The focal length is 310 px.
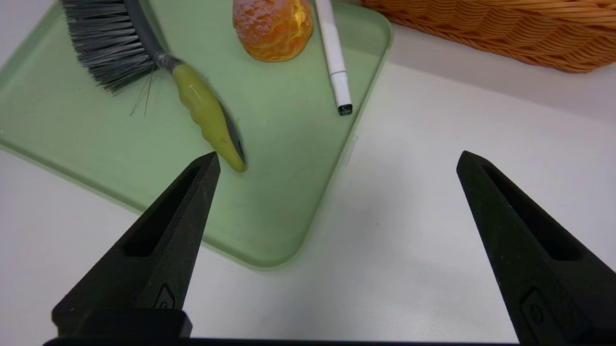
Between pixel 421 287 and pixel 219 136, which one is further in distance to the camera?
pixel 219 136

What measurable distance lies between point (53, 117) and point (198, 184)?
1.067 feet

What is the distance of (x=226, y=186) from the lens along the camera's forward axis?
276 mm

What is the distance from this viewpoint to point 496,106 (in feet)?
0.904

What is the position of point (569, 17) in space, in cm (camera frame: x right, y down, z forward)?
(17.0, -10.3, 20.3)

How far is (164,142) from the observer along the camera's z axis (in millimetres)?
297

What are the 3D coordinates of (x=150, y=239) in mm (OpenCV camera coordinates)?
(-42, 17, 82)

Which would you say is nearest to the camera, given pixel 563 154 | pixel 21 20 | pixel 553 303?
pixel 553 303

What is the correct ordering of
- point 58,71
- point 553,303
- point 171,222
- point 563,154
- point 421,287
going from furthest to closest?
point 58,71 > point 563,154 > point 421,287 > point 171,222 > point 553,303

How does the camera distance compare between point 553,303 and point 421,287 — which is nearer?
point 553,303

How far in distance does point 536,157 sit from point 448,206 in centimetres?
8.6

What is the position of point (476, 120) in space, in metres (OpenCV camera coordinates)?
(0.146, -0.048, 0.273)

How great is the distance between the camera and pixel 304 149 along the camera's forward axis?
0.916 feet

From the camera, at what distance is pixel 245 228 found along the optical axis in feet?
0.862

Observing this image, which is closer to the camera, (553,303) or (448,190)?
(553,303)

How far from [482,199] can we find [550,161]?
21.5cm

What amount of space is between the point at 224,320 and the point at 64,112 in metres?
0.270

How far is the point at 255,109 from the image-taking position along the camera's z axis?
0.975 feet

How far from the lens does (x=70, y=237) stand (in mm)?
278

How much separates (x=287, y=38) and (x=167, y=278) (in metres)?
0.258

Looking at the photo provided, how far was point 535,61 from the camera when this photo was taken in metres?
0.279

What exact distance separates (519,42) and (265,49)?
0.730 feet

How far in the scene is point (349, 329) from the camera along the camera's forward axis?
232mm
